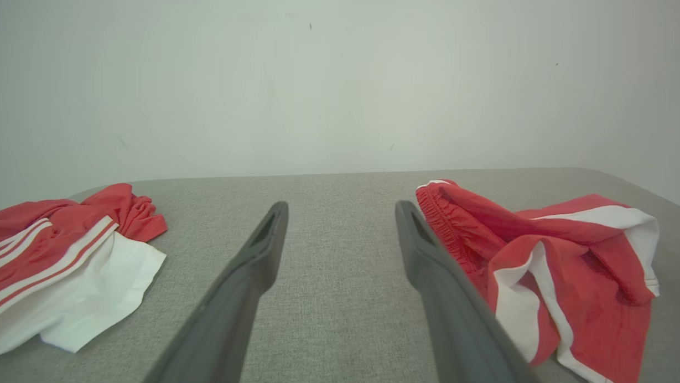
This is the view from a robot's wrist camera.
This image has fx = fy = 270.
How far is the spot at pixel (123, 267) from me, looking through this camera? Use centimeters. 24.4 centimeters
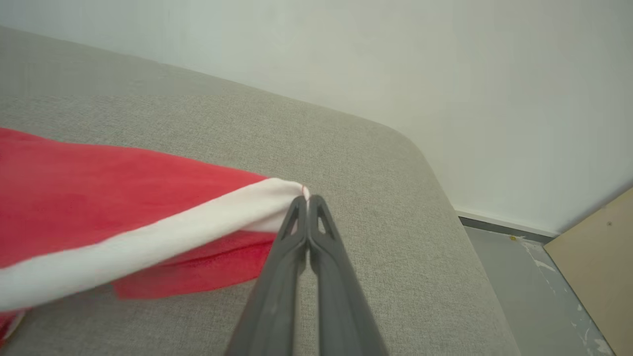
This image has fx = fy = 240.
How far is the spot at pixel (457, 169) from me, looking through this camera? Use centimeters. 66.3 centimeters
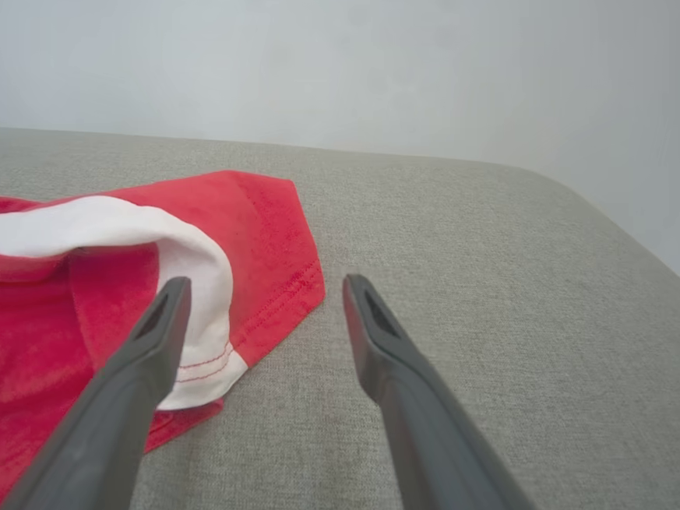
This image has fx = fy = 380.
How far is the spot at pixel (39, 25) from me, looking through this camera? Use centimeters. 44.9 centimeters
